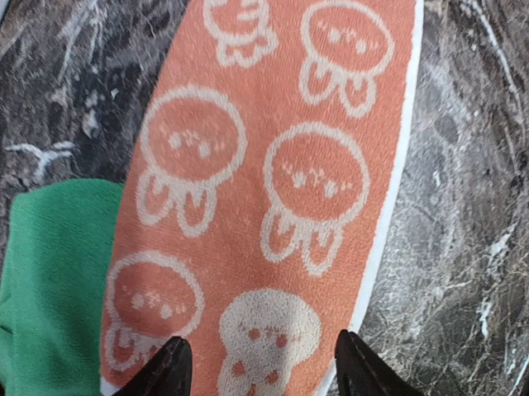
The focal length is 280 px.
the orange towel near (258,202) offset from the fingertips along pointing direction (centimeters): 5
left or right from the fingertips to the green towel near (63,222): left
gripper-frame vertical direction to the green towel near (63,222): up
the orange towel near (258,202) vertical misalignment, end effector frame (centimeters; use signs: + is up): 3
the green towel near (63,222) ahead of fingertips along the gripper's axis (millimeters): 51
